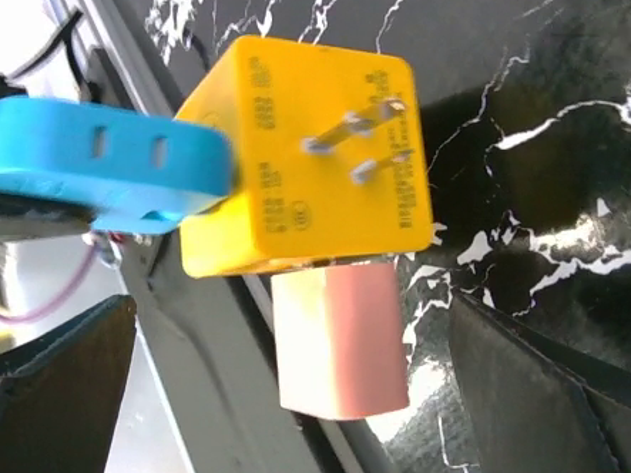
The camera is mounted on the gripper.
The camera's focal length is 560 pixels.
If you crop this photo a little at a time from the top edge, which of the pink block at x=342, y=371 or the yellow cube at x=298, y=208 gets cut off first?
A. the pink block
B. the yellow cube
B
Which direction should a lid resting on the bright-blue block at x=145, y=171 be shifted in the image to cover the yellow cube at x=298, y=208 instead, right or left?
A. right
B. left
A
Which vertical line of a 3x3 composition grid lies farther from the bright-blue block at x=145, y=171: right or left?
A. left
B. right
B
